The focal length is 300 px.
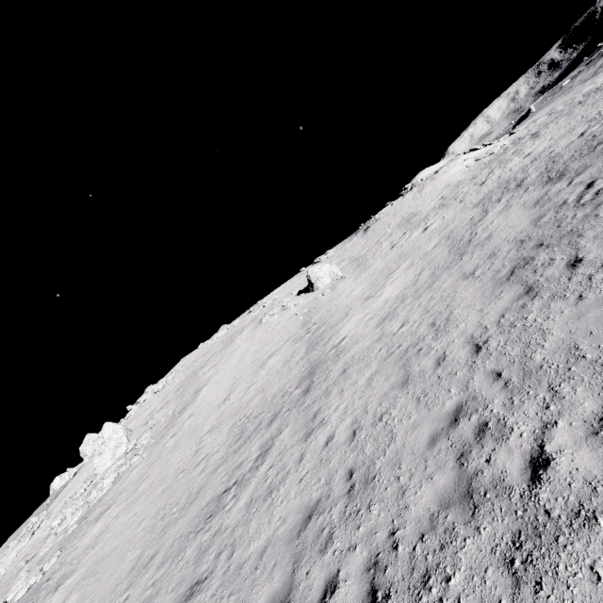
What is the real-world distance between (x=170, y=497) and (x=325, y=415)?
9.33m

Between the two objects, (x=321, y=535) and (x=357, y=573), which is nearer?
(x=357, y=573)

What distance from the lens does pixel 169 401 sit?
28578 mm

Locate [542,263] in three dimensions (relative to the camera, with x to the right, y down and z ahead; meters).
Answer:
(7.02, -1.11, 8.80)

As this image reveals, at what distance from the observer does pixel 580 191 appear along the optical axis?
10.8 meters

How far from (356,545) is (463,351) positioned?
5238 mm

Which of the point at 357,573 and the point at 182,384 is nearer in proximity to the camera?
the point at 357,573

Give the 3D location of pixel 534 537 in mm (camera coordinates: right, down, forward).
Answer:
(2962, 2998, 3830)

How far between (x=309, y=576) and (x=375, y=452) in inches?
109

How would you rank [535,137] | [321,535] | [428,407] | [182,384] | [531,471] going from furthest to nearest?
1. [182,384]
2. [535,137]
3. [428,407]
4. [321,535]
5. [531,471]

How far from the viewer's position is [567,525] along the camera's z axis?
12.1ft

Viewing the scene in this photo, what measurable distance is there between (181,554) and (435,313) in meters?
12.0

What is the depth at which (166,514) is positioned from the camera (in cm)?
1304

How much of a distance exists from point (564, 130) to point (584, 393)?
22.9 meters

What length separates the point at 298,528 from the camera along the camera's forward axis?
7199 millimetres

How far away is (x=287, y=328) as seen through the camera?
2497 centimetres

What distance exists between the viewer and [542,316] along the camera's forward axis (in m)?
7.02

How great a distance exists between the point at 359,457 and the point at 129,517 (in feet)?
47.7

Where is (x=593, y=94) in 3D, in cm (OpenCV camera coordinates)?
(2261, -1603, 2338)

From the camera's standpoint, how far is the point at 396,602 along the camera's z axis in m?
4.39

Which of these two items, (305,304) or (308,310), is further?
(305,304)

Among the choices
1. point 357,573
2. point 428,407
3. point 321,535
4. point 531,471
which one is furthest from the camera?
point 428,407

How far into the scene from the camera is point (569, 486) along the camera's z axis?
157 inches
